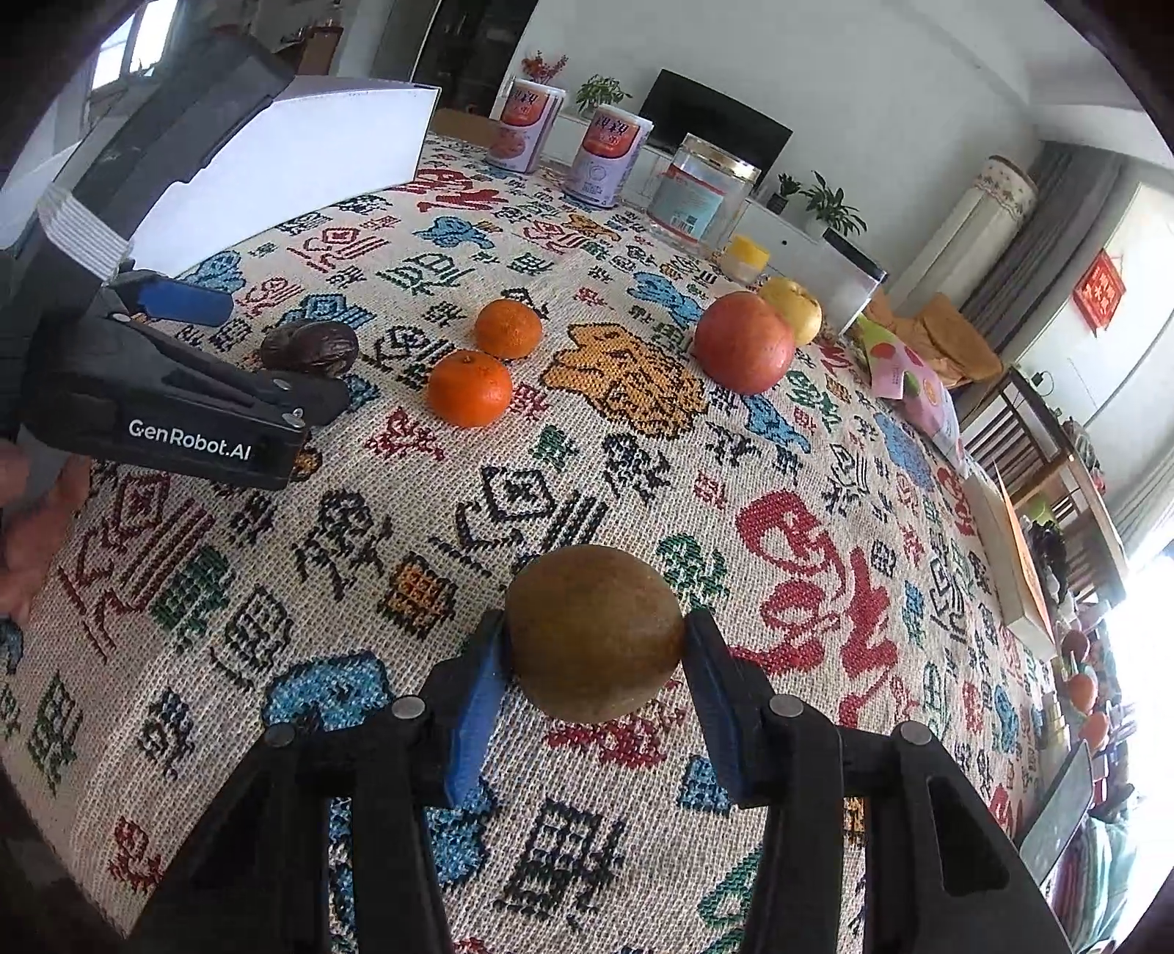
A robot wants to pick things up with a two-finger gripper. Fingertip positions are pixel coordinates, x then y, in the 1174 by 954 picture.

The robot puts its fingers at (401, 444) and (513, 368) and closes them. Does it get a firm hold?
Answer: Yes

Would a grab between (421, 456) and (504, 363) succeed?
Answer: Yes

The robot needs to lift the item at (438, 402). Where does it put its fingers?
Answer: [[403, 421], [522, 387]]

